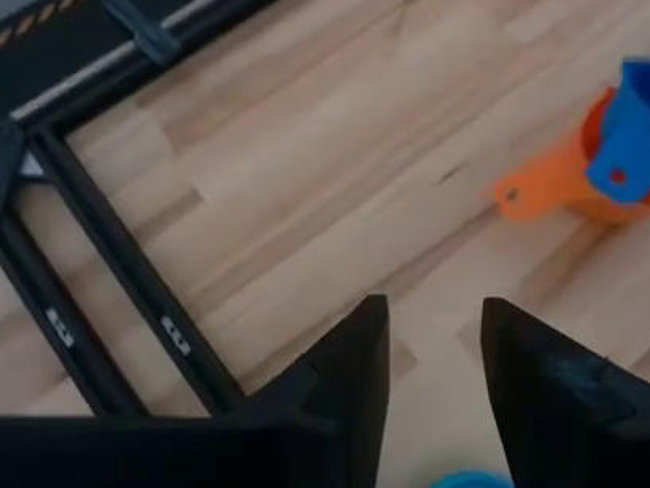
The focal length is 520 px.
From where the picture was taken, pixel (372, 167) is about 14.9 inches away.
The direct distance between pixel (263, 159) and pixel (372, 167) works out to 3.2 inches.
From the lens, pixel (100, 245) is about 14.4 inches away.
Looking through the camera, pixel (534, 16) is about 15.6 inches away.
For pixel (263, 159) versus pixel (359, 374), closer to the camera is pixel (359, 374).
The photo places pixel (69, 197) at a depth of 14.8 inches.
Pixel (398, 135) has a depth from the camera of 15.1 inches.
